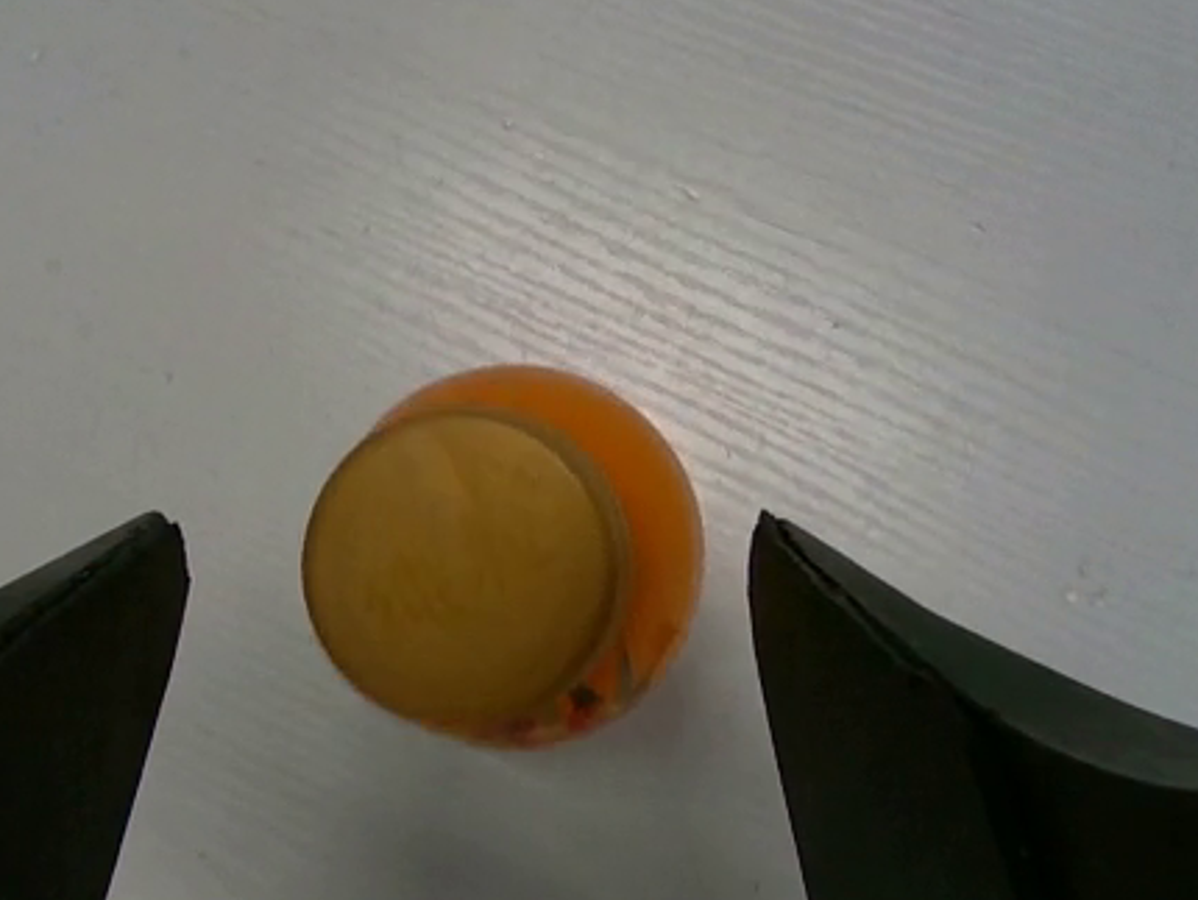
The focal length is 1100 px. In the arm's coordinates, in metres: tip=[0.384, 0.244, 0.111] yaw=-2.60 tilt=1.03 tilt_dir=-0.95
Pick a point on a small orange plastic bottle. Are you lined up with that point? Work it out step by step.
Small orange plastic bottle: at (505, 553)
Where the gripper would land if lowered vertically: (464, 544)
Offset right in the picture ≈ 0.008 m
Offset up in the picture ≈ -0.002 m
Picture right, in the arm's axes = (cos(yaw), sin(yaw)) = (cos(-2.60), sin(-2.60)) = (-0.857, -0.516)
Picture up, in the arm's axes = (-sin(yaw), cos(yaw)) = (0.516, -0.857)
Move = offset right * picture right + offset up * picture up = 0.008 * (-0.857, -0.516) + (-0.002) * (0.516, -0.857) = (-0.008, -0.002) m
New position = tip + move = (0.384, 0.244) + (-0.008, -0.002) = (0.376, 0.242) m
Distance to move = sqrt((-0.008)^2 + (-0.002)^2) = 0.008 m
Lined up (within 0.02 m)? 0.008 < 0.02, so yes
